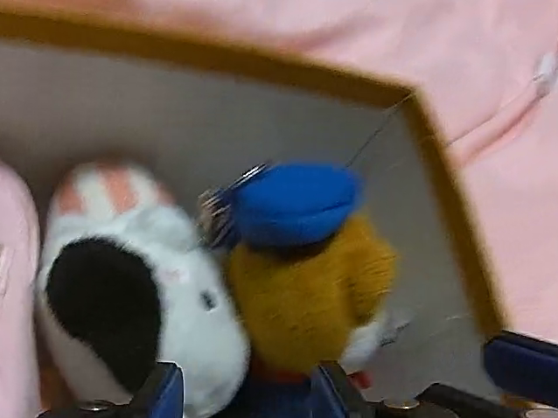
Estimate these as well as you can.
Considering only horizontal position, should the black ear be moved right or left to be centred in the frame? Format: JSON
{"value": "right"}
Hey, quick question: would the black ear be narrow enough for the gripper if the fingers open to 0.02 m? Format: JSON
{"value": false}
